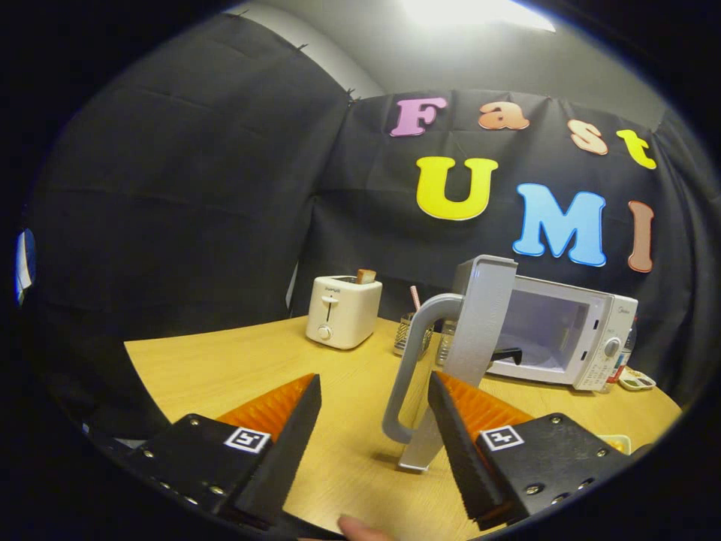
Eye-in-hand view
distance camera the spot at pixel x=353, y=442
Tell me briefly. -> Roughly 21.2 cm from the viewpoint.
The table at pixel x=227, y=368 or the toaster at pixel x=343, y=310, which one's closer? Tell me briefly. -> The table is closest.
How far is the spot at pixel x=215, y=158 from where the picture was taken? Tell me briefly. -> I'd say 61.8 cm.
which is deeper the spot at pixel x=308, y=386 or the spot at pixel x=550, y=150
Tell me briefly. -> That would be the spot at pixel x=550, y=150.
Report the depth value at the spot at pixel x=557, y=231. Tell me briefly. -> 59.7 cm.
Tell me the distance from the viewpoint to the spot at pixel x=386, y=211. Tell me briefly. -> Roughly 90.8 cm from the viewpoint.
Distance of the spot at pixel x=386, y=211 relative to the toaster at pixel x=343, y=310? Tell me briefly. -> About 56.0 cm apart.
